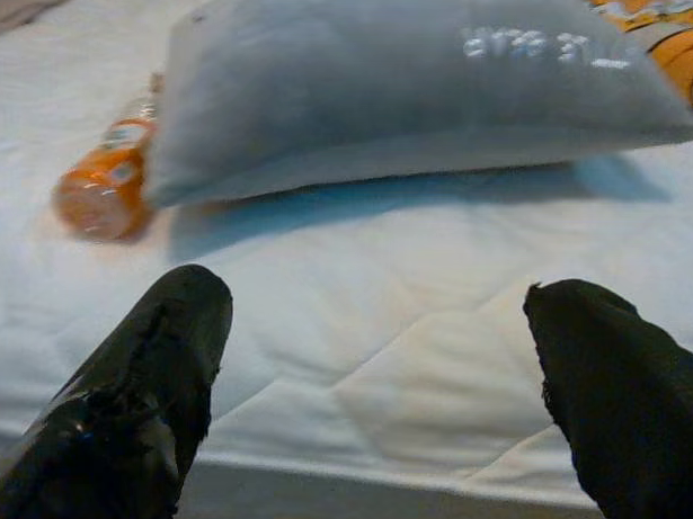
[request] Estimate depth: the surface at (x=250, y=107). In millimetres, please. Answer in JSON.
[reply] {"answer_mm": 285}
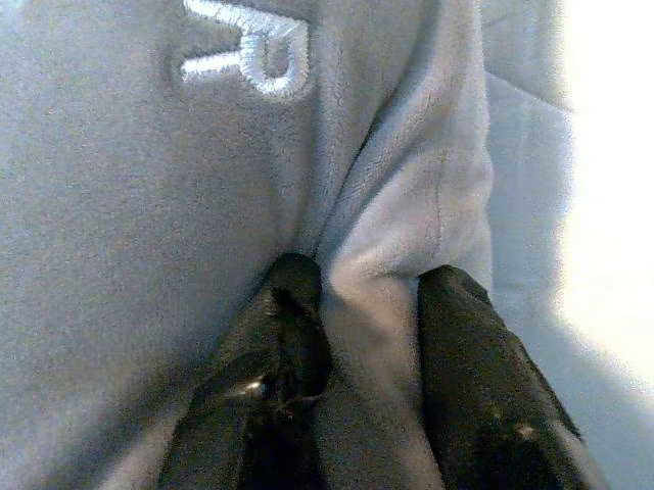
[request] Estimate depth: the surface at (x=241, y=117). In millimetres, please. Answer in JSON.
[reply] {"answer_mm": 72}
